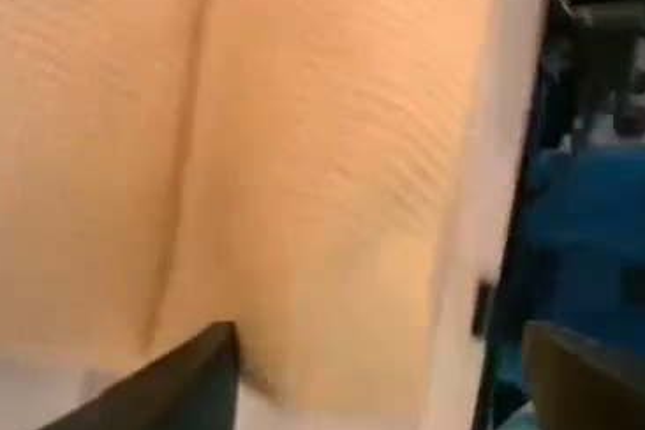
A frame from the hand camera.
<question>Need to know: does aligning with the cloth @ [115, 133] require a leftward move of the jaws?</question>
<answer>Yes</answer>
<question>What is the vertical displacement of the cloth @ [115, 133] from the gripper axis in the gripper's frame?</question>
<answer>Up 3.8 centimeters</answer>
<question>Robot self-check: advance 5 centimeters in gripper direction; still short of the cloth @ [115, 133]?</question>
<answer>No</answer>
